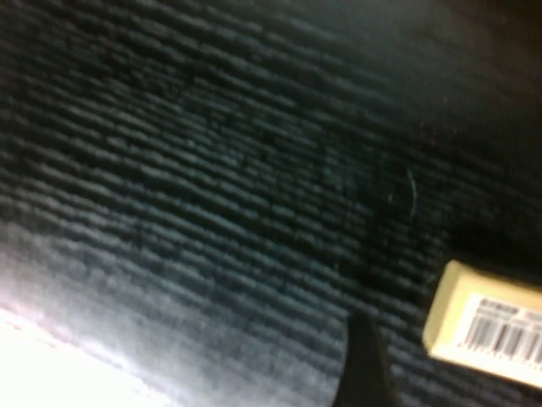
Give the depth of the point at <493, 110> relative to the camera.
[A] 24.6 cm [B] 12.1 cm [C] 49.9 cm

B

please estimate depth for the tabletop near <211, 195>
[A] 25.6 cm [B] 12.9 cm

B

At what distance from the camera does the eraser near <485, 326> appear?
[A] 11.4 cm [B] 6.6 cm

A

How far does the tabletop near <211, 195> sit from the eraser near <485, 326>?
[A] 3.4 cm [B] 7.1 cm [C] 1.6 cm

B

